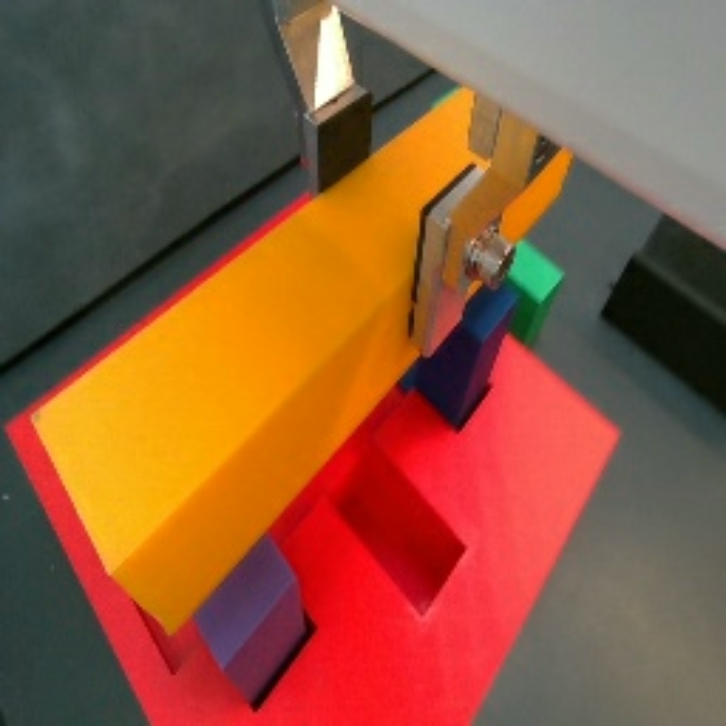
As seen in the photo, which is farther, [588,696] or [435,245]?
[588,696]

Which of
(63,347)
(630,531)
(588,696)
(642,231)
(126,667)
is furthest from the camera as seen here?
(642,231)

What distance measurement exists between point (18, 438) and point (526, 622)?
278mm

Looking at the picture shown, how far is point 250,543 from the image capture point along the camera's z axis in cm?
11.6

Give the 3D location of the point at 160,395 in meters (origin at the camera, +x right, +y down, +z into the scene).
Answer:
(-0.042, 0.005, 0.097)

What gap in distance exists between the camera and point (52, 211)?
1.025ft

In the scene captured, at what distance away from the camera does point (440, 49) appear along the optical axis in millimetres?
61

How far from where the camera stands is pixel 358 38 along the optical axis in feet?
1.471

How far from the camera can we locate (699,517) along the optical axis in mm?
277

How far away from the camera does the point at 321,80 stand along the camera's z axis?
0.412ft

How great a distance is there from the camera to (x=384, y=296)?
11.7 centimetres

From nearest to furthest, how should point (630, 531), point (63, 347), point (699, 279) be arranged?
point (630, 531) → point (63, 347) → point (699, 279)

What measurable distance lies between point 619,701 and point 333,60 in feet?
0.869

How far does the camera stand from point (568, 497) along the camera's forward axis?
221 millimetres

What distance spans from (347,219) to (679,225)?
358 millimetres

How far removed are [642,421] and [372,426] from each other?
0.201 metres

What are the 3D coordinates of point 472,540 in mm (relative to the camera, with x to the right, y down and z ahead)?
(56, 62, 209)

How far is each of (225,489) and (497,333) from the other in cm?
15.0

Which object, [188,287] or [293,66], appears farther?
[188,287]

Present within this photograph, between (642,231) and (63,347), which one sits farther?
(642,231)

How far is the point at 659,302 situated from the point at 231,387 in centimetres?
32.6

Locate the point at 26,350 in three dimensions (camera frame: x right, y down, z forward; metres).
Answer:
(-0.236, -0.009, 0.317)

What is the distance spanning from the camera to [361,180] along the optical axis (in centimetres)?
13.9
